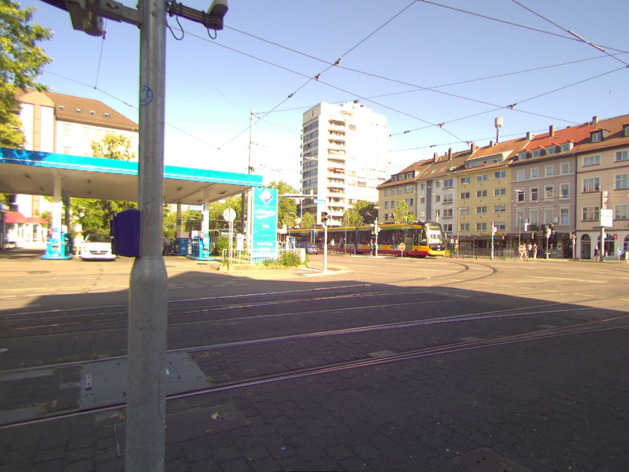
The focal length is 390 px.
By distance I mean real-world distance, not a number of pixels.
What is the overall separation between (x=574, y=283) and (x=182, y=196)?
1094 inches

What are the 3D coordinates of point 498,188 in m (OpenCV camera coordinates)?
(31.12, -7.62, 65.13)

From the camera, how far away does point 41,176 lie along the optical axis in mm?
23549

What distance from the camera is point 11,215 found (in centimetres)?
4488

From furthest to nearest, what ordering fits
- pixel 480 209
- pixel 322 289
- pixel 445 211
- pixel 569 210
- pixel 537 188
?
pixel 445 211, pixel 480 209, pixel 537 188, pixel 569 210, pixel 322 289

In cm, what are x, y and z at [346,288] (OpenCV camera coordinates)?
(88, 140, 1073)

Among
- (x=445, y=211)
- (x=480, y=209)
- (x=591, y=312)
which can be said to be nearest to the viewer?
(x=591, y=312)

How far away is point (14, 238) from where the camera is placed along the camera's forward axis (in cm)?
4051

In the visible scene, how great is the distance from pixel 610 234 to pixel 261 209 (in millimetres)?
51269

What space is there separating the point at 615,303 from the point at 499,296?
2.43m

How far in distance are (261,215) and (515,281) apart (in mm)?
11901

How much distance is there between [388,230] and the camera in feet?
135

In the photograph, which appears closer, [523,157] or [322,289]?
[322,289]

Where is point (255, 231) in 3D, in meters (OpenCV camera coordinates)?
(-3.01, -0.20, 19.73)

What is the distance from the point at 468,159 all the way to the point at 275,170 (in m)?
49.5

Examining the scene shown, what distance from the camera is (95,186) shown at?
27.7 metres

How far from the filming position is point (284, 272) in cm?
1677

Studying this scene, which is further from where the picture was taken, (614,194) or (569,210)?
(569,210)

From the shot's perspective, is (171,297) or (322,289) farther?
(322,289)

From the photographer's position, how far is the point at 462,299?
29.7 feet

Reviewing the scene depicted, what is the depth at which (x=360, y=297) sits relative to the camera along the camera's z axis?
9.23 metres

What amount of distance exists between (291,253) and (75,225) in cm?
4794

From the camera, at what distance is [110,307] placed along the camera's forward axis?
7.43m
